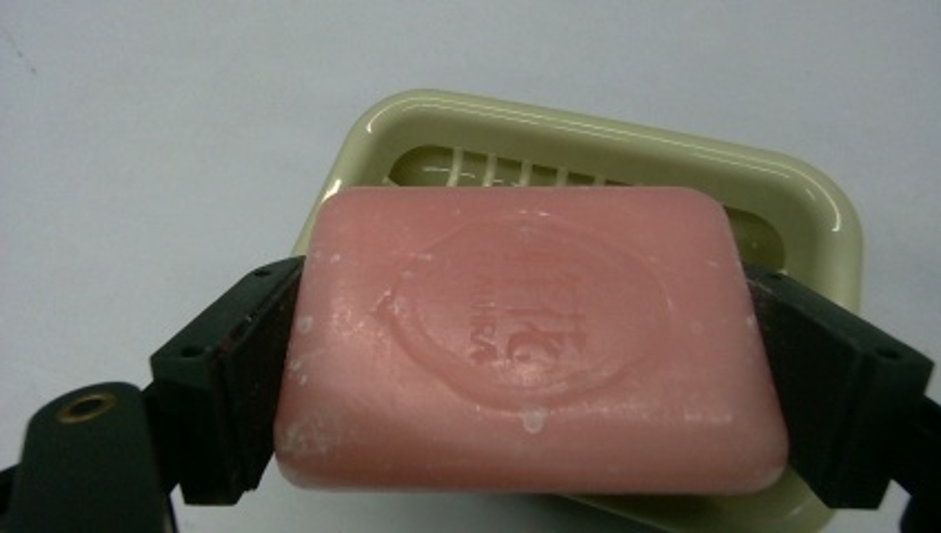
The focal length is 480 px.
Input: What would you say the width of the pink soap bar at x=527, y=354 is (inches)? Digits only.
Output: 1.8
